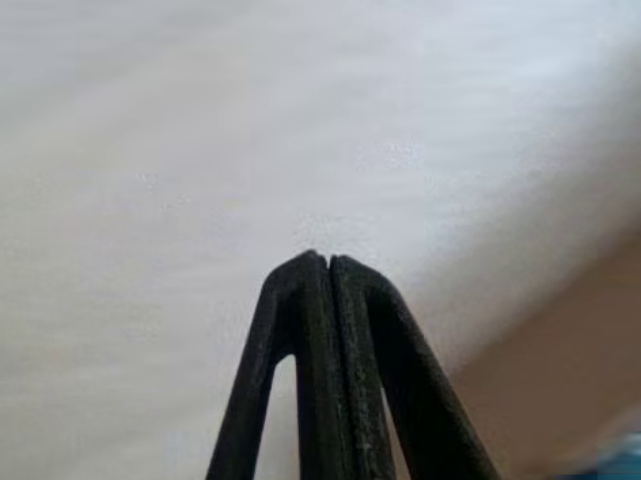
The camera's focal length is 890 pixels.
The camera's distance to pixel [132, 242] comes out to 484 millimeters.
Of the two, pixel [471, 292] and pixel [295, 31], the farther is pixel [471, 292].
Straight-line distance, pixel [90, 448] to pixel [380, 214]: 232 millimeters.
The distance between the lens and pixel [380, 214] is 498 millimeters.
Relative to the camera, pixel [550, 216] sits at a depth of 510 millimeters.
Measured point to point, pixel [295, 31] and pixel [471, 292] are 183 millimeters apart.
Measured from the camera, pixel [74, 259] is 483 millimeters away.
